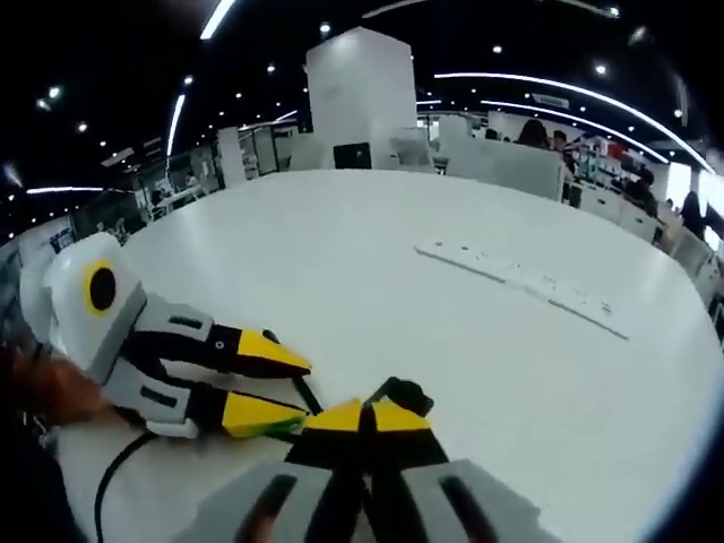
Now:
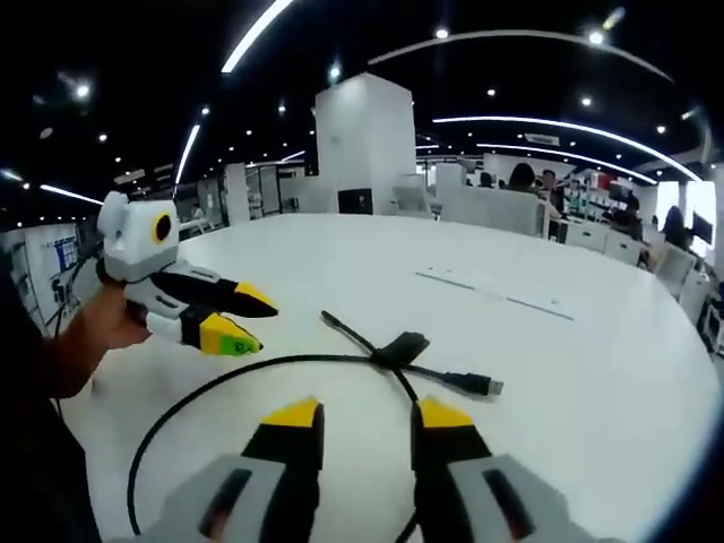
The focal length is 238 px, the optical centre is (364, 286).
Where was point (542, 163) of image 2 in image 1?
[550, 124]
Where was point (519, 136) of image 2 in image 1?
[527, 95]
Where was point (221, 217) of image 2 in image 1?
[217, 182]
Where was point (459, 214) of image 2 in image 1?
[467, 169]
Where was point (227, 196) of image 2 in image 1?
[222, 161]
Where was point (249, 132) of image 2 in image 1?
[239, 95]
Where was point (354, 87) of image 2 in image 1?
[348, 42]
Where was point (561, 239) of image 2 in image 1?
[575, 203]
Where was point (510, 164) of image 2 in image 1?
[518, 122]
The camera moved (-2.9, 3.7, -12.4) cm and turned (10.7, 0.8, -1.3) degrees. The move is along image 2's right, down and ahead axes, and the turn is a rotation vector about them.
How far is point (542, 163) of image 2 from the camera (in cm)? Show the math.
Match in image 1: (550, 124)
Lens distortion: too large to triangulate
Depth ≈ 450.1 cm
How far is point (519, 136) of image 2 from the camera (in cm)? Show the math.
Match in image 1: (527, 95)
Lens distortion: too large to triangulate
Depth ≈ 422.1 cm
